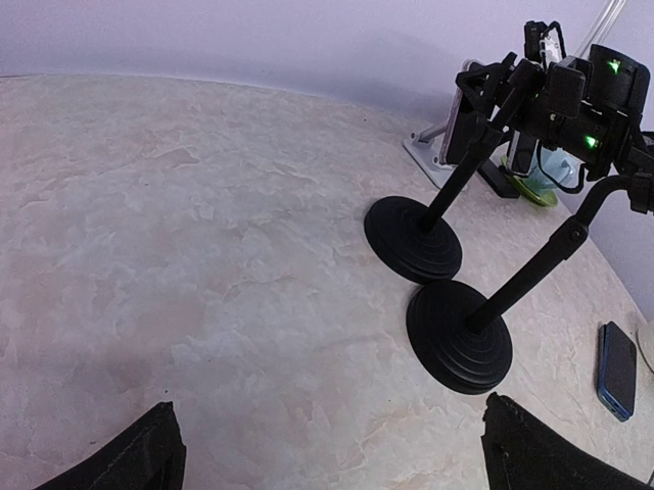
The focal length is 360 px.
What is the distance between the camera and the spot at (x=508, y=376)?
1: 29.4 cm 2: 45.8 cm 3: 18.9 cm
1

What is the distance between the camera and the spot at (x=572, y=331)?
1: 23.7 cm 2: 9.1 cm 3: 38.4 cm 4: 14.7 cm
3

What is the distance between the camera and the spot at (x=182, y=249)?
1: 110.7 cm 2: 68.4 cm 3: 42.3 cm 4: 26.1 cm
4

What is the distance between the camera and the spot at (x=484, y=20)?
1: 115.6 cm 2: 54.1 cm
2

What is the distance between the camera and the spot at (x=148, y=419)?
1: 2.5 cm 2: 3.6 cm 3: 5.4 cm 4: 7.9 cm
4

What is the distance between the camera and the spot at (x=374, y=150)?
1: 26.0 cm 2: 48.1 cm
2

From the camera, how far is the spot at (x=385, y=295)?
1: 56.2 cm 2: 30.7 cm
2

